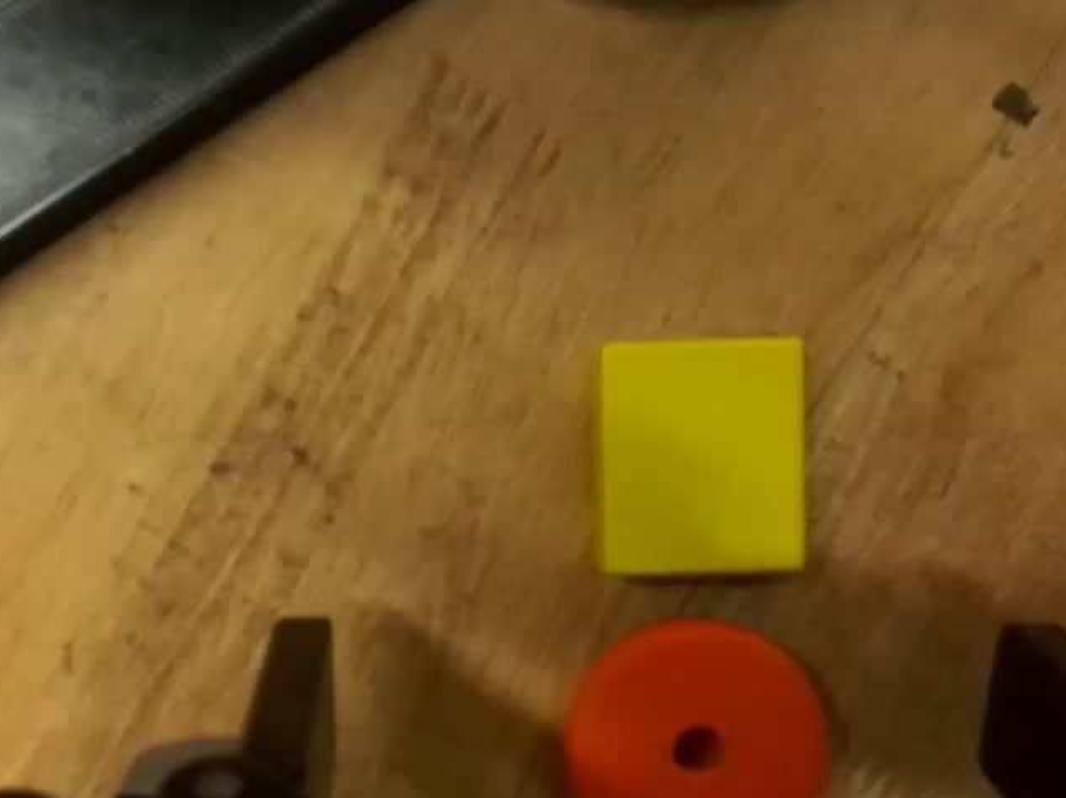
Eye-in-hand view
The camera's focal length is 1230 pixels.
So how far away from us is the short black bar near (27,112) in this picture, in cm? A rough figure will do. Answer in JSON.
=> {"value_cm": 16}
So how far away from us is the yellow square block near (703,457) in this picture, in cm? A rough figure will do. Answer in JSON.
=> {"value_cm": 17}
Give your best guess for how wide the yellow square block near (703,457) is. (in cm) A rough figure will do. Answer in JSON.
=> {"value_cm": 3}
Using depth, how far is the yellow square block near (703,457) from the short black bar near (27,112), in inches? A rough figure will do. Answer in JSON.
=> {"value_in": 4}
